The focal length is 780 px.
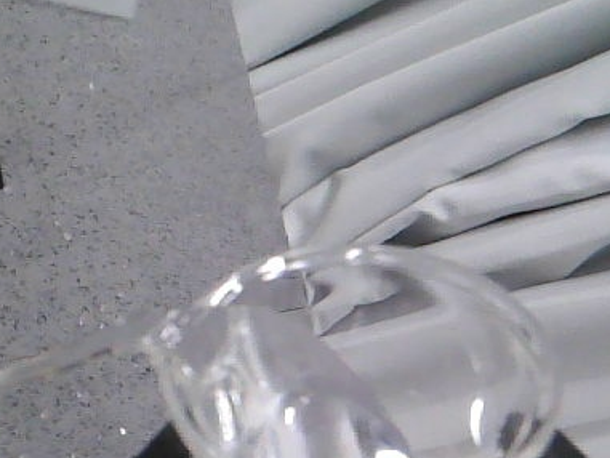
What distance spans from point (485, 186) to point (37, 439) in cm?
33.1

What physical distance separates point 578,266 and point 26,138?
1.192 feet

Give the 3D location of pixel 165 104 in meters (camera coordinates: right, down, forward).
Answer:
(-0.094, -0.084, 0.549)

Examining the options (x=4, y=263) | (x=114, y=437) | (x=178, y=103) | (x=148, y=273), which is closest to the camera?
(x=4, y=263)

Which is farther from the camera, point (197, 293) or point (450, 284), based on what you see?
point (197, 293)

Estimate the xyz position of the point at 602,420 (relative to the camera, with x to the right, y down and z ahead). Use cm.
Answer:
(21.5, 13.8, 54.8)

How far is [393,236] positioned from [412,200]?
0.031 m

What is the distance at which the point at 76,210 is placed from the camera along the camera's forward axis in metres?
0.445

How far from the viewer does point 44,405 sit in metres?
0.389

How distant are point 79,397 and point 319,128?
302 mm

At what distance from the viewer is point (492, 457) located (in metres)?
0.106

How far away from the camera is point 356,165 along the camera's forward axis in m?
0.631

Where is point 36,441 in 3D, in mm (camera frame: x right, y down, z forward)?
(-126, 100, 379)

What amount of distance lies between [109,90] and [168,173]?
0.065 meters

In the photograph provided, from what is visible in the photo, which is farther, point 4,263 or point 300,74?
point 300,74

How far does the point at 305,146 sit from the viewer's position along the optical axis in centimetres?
63.7

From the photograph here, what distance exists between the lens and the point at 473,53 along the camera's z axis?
55.9cm

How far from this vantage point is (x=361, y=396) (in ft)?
0.369

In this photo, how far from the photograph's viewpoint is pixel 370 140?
621mm

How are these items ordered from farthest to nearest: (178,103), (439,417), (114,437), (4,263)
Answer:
(178,103)
(114,437)
(4,263)
(439,417)

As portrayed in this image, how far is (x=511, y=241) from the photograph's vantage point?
1.787ft

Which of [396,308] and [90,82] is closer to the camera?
[396,308]

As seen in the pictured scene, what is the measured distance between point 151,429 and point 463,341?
34.9 centimetres
